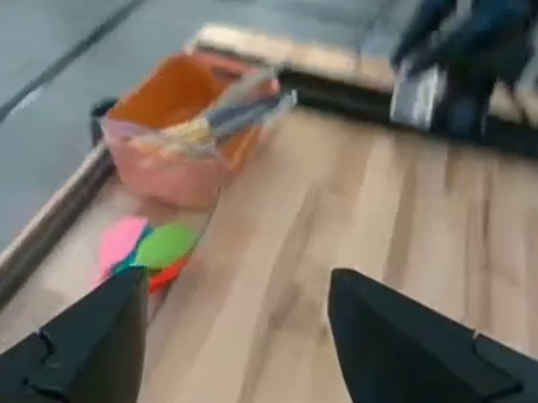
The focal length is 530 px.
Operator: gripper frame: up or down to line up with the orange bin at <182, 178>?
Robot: down
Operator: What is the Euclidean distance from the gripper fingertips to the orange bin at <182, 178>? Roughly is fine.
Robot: ~0.43m
